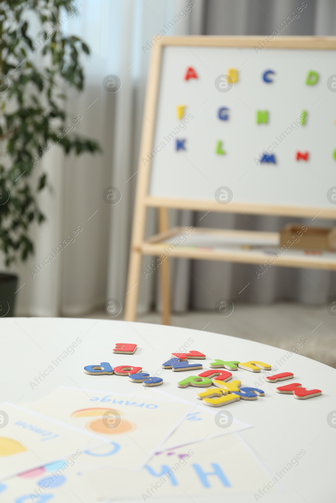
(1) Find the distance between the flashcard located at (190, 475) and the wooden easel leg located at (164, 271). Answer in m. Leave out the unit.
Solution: 1.659
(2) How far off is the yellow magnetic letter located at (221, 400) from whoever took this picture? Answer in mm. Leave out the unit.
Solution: 772
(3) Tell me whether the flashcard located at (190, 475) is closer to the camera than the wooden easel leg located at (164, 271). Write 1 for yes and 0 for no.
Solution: 1
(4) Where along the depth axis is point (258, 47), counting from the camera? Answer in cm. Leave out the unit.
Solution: 174.7
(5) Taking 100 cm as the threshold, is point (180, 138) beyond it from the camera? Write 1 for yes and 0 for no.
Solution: 1
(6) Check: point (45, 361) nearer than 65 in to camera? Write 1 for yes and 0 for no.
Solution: 1
